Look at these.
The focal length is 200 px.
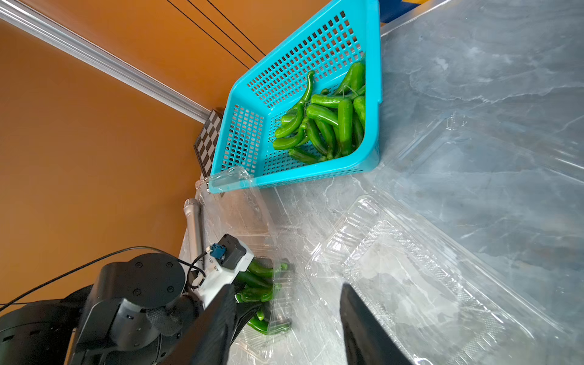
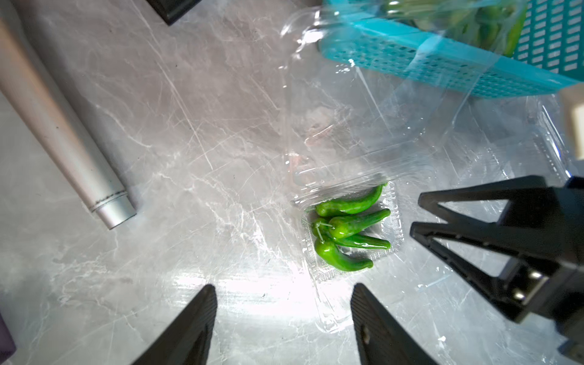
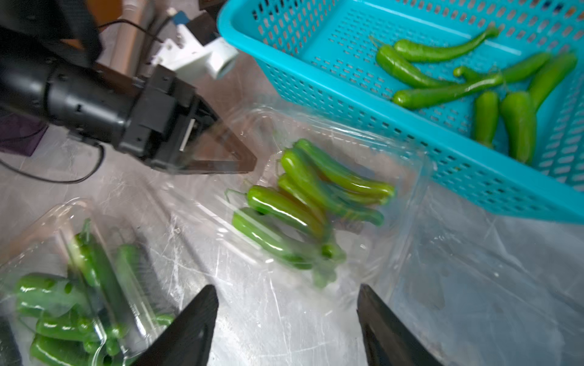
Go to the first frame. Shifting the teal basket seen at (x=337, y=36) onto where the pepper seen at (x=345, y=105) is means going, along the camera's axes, 0.001 m right, 0.123 m down and 0.042 m back.
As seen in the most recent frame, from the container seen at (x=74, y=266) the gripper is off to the right.
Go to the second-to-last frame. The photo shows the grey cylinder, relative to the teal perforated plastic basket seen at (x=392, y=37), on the left.
